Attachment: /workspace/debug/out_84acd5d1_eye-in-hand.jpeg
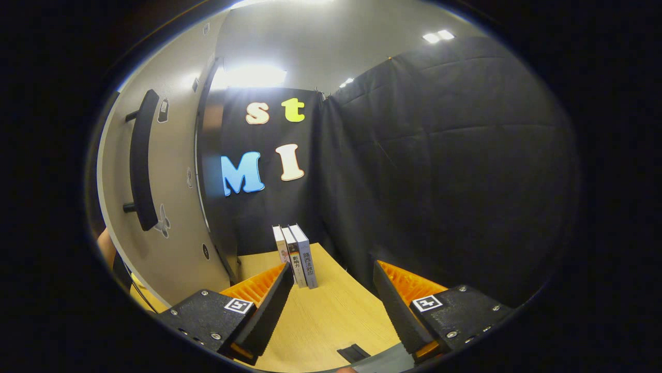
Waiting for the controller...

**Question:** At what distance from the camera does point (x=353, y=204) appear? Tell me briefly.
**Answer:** Roughly 104.2 centimetres from the viewpoint.

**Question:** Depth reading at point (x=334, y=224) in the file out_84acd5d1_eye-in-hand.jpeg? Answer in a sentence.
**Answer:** The depth is 110.6 centimetres.

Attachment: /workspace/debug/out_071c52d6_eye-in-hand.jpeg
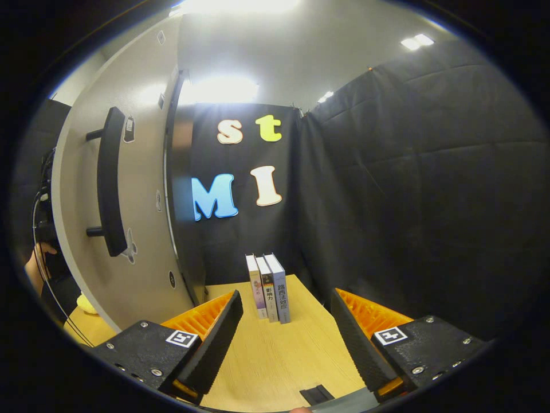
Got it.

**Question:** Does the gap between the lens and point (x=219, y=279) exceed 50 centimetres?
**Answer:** Yes.

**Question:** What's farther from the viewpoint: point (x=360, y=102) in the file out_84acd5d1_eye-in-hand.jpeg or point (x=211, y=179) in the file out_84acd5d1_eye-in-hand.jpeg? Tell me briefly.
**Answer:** Point (x=360, y=102) in the file out_84acd5d1_eye-in-hand.jpeg, by depth.

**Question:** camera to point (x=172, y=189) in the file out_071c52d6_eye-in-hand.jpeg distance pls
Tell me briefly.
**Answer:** Somewhere near 38.5 centimetres.

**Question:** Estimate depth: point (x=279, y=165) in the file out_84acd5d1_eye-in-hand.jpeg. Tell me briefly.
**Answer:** Around 109.6 centimetres.

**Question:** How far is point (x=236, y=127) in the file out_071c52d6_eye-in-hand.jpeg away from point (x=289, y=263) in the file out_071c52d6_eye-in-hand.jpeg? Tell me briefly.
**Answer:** Close to 115.4 centimetres.

